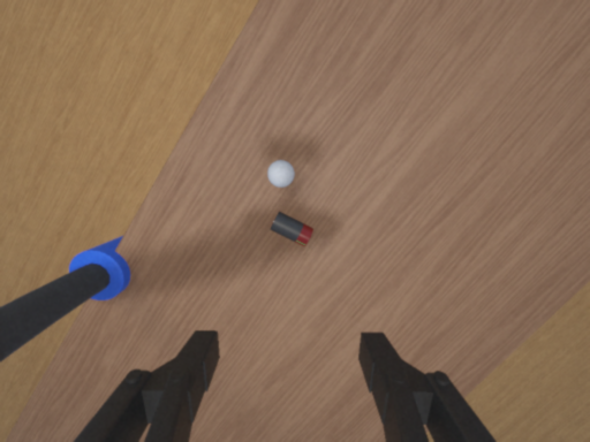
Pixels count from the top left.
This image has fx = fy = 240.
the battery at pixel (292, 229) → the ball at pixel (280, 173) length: 8.6 centimeters
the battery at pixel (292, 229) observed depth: 36.7 centimeters
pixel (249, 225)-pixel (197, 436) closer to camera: pixel (249, 225)
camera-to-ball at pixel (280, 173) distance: 34.1 centimeters
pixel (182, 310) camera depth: 43.5 centimeters
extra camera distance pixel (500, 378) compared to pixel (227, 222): 106.8 centimeters
